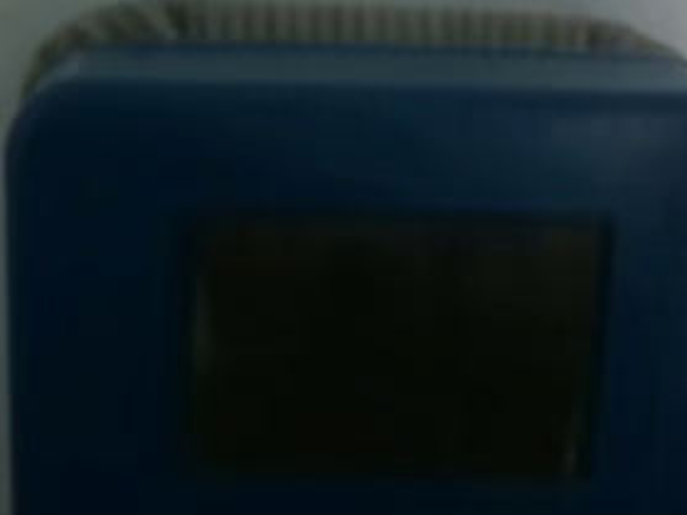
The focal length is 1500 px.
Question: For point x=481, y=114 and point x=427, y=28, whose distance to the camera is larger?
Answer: Point x=427, y=28.

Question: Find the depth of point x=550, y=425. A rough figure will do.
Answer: 0.10 m.

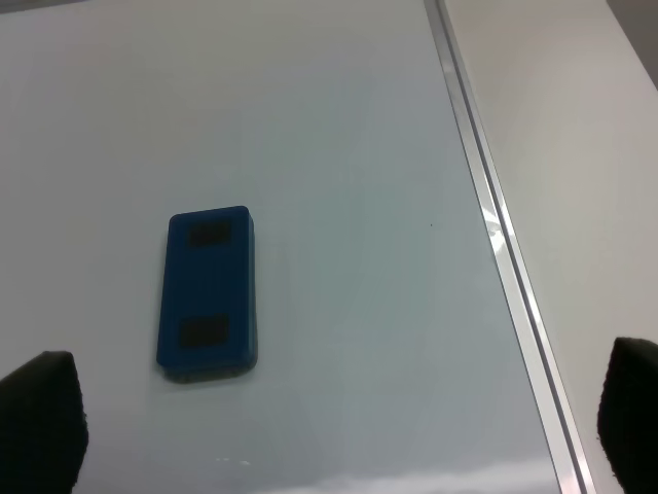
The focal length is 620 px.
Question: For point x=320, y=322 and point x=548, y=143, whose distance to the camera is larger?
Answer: Point x=548, y=143.

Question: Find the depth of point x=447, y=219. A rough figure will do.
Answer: 0.43 m.

